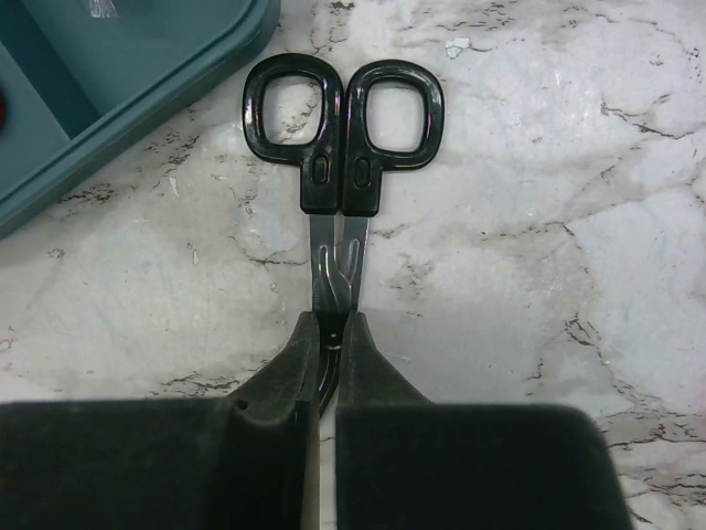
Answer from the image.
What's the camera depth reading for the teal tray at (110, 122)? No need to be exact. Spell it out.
One hundred seventeen millimetres
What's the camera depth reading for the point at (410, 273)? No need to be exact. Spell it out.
One hundred forty-eight millimetres
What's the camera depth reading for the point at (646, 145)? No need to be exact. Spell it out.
One hundred thirty-six millimetres
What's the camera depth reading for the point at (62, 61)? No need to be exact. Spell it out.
One hundred thirty-nine millimetres
